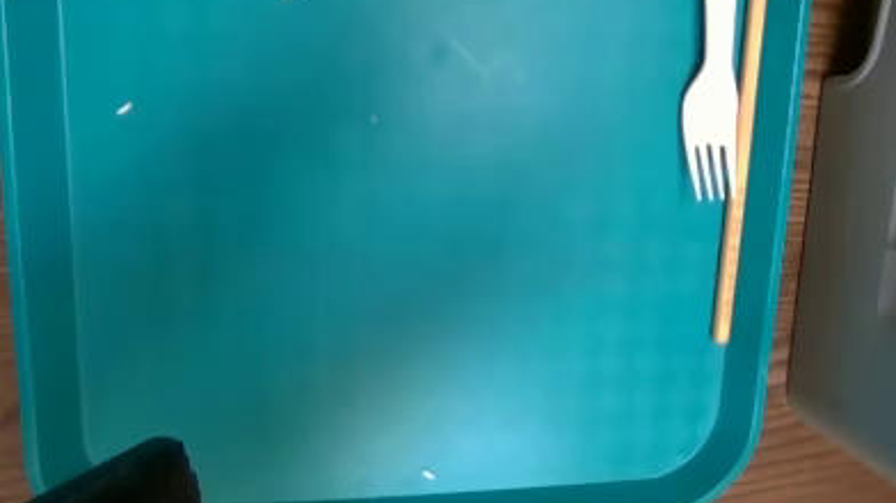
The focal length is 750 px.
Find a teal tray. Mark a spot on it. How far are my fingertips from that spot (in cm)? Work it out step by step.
Where the fingertips would meet: at (542, 480), depth ≈ 9.5 cm
Teal tray: at (362, 236), depth ≈ 30.1 cm
Forward = object depth - fingertip depth = 30.1 - 9.5 = 20.6 cm
Right of the fingertips ≈ -7.5 cm
Down from the fingertips ≈ -2.6 cm
Straight-line distance = √(forward² + right² + down²) = √(20.6² + (-7.5)² + (-2.6)²) = 22.1 cm
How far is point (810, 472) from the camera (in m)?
0.377
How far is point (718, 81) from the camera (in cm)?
31.4
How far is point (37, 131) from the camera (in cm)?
26.1
